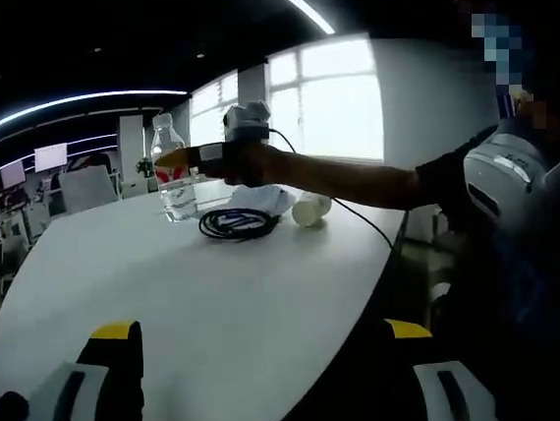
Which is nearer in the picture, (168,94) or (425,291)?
(425,291)

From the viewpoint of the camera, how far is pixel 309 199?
1.373 feet

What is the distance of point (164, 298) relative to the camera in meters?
0.186

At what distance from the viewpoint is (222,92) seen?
409.2 cm

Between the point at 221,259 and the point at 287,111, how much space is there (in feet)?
10.875

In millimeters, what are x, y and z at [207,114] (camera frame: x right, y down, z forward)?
(-1750, -2414, 4549)

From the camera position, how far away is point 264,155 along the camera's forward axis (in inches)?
12.79

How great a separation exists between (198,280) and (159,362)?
124 mm

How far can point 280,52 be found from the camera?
2.839 metres

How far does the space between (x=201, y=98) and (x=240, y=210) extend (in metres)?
5.429

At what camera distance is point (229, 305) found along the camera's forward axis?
187mm

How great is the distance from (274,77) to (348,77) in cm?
142.8

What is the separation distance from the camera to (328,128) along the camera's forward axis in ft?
8.892

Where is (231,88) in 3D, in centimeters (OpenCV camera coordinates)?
(-101.1, -269.5, 388.0)

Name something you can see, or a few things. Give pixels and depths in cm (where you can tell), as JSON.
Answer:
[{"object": "crumpled white paper", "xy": [267, 198], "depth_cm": 49.1}, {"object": "person", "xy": [377, 186], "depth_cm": 32.9}, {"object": "white table", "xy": [191, 292], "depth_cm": 20.3}, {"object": "coiled black cable", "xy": [238, 222]}, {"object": "tipped paper cup", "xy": [308, 209], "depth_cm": 40.9}]

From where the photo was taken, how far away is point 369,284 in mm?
216

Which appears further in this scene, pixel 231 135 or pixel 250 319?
pixel 231 135

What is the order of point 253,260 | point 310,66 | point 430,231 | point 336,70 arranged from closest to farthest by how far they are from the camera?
point 253,260
point 430,231
point 336,70
point 310,66
